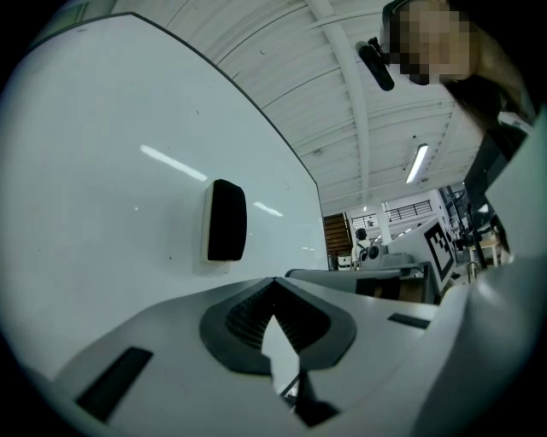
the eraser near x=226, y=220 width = 6 centimeters
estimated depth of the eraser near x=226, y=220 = 17 centimeters
